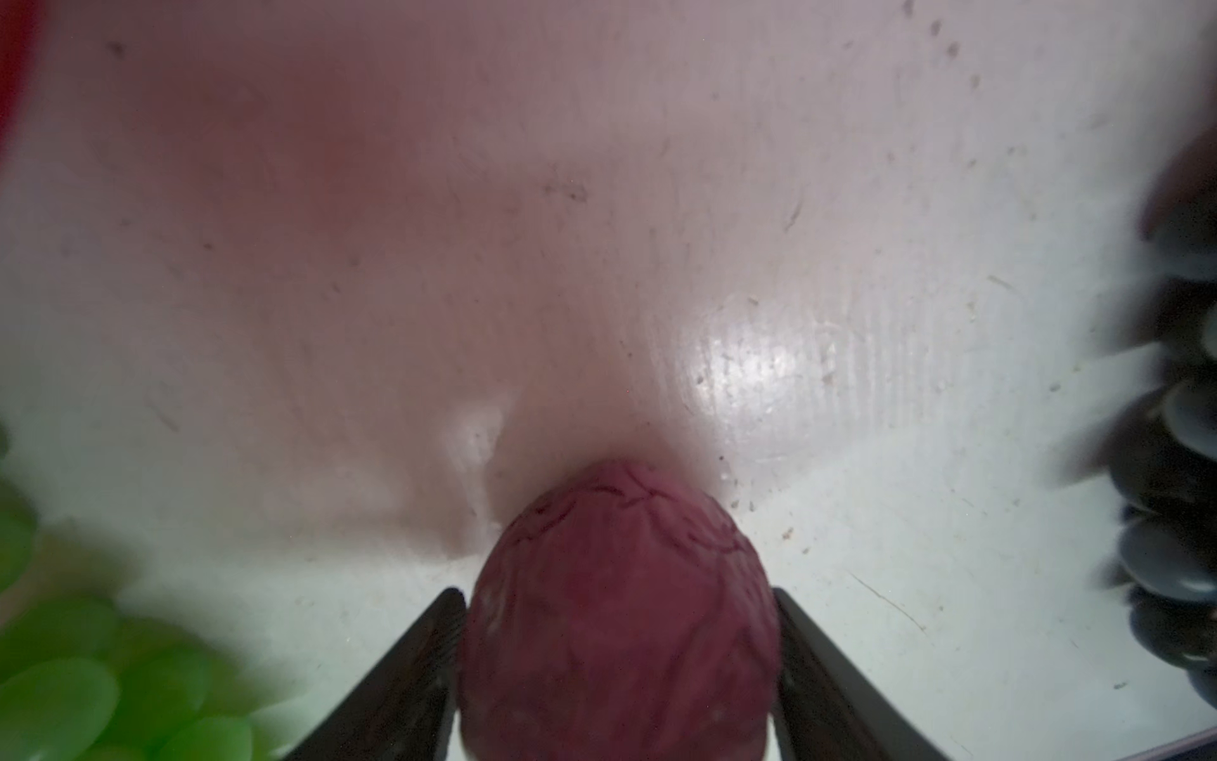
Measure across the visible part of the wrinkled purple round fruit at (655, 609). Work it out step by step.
Actual size ≈ 5.7 cm
Edges: (468, 609), (777, 609)
Size in the image = 777 - 468 = 309 px
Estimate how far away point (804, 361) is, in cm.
9.3
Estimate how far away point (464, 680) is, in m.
0.074
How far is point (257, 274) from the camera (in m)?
0.073
